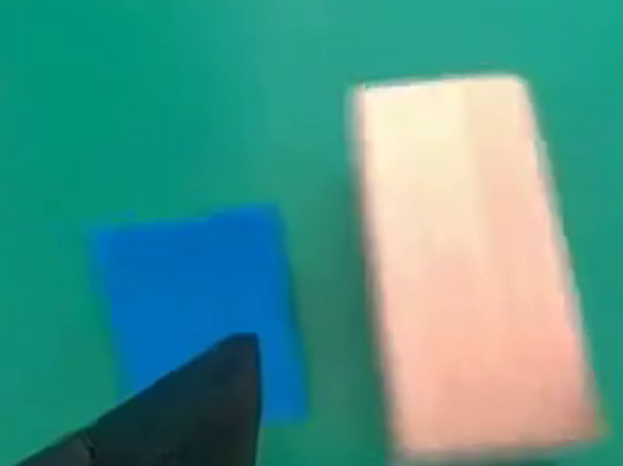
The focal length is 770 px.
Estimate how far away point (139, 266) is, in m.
0.120
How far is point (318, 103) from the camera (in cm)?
15.8
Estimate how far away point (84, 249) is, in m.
0.144
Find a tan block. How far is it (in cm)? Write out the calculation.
Position in the image: (478, 319)
Endpoints: (446, 81), (500, 459)
Span in pixels = √((500 − 446)² + (459 − 81)²) = 382 px
Actual span ≈ 6.0 cm
Distance from the camera = focal length × actual span / span in pixels = 770 × 6.0 / 382 = 12.1 cm
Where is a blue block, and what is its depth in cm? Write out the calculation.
Position in the image: (192, 276)
Endpoints: (113, 337), (292, 309)
Span in pixels = √((292 − 113)² + (337 − 309)²) = 181 px
Actual span ≈ 2.9 cm
Distance from the camera = focal length × actual span / span in pixels = 770 × 2.9 / 181 = 12.3 cm
